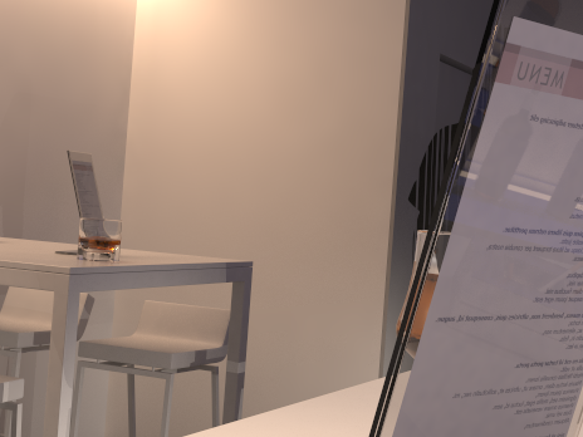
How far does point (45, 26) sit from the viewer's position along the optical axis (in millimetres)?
5187

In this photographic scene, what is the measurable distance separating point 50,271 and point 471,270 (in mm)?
2679

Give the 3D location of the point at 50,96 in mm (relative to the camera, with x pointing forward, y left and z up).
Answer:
(5255, 1099, 565)

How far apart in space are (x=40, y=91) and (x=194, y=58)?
81 centimetres

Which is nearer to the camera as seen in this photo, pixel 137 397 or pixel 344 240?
pixel 344 240

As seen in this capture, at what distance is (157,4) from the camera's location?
5.72 m

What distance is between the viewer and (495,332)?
0.56m

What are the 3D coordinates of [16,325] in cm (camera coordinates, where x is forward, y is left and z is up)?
(451, 107, -42)

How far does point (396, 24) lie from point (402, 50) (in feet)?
0.42

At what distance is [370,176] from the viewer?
5.17 meters

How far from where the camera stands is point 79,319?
181 inches

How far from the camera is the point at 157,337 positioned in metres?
4.40

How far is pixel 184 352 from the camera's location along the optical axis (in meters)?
4.04

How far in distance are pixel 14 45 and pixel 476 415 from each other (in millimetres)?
4706

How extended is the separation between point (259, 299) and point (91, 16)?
158 centimetres

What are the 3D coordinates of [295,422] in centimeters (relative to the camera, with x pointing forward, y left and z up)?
(107, 0, -19)

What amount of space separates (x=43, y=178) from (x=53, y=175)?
7 centimetres

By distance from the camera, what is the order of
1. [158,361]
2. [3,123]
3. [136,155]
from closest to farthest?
[158,361] < [3,123] < [136,155]

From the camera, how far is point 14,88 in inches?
198

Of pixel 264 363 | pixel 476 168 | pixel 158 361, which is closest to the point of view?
pixel 476 168

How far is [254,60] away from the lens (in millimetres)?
5459

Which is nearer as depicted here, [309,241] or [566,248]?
[566,248]

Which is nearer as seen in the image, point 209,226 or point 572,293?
point 572,293
